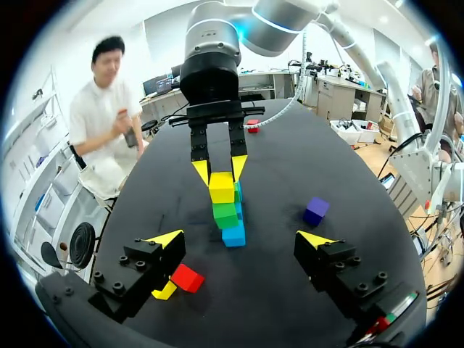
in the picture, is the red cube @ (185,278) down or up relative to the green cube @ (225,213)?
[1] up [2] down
[2]
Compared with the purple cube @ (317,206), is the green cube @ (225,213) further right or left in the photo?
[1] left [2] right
[1]
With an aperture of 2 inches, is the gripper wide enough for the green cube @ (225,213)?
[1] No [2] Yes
[2]
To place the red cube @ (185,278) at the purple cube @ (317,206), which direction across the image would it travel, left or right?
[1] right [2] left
[1]
